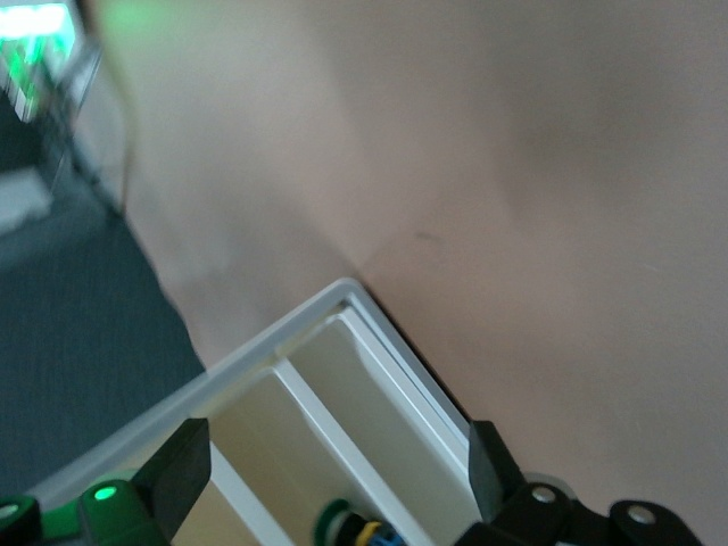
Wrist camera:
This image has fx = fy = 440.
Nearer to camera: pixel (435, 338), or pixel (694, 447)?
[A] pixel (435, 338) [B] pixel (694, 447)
B
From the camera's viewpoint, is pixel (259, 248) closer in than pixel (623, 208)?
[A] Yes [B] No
B
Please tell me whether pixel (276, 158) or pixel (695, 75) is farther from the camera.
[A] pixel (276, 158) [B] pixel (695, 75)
A
